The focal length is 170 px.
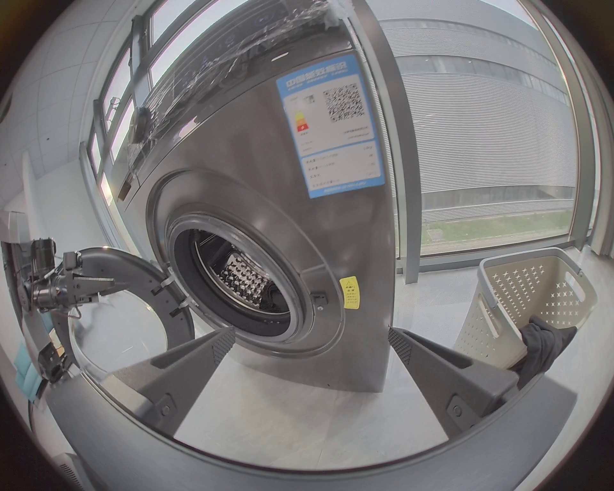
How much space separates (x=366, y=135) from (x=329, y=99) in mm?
41

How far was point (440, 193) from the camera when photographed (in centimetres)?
62.7

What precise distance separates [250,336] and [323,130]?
1.468 feet

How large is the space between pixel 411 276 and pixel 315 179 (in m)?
0.81

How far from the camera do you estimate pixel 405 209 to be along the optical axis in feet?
2.00

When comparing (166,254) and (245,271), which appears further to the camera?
(245,271)

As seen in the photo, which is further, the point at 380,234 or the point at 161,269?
the point at 161,269

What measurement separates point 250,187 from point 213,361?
0.16m

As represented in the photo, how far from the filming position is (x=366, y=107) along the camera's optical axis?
3.96 inches

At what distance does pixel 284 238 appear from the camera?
0.19 metres

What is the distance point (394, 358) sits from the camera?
474mm

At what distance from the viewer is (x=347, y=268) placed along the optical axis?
181mm

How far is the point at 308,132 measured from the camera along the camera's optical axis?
0.400ft

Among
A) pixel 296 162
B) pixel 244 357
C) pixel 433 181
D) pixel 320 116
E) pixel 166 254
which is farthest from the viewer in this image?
pixel 433 181

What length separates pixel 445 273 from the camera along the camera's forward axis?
0.72m

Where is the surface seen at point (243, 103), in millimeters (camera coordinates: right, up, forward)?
(-59, 131, 119)

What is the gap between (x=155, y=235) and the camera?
29.4 centimetres

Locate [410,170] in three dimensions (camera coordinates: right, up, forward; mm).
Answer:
(381, 277, 522)

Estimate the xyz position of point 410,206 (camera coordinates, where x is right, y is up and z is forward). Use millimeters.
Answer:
(406, 154, 583)

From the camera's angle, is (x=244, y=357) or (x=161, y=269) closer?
(x=161, y=269)

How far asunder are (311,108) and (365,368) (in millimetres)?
445

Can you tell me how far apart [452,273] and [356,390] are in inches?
29.43

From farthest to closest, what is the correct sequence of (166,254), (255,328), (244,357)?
1. (244,357)
2. (255,328)
3. (166,254)
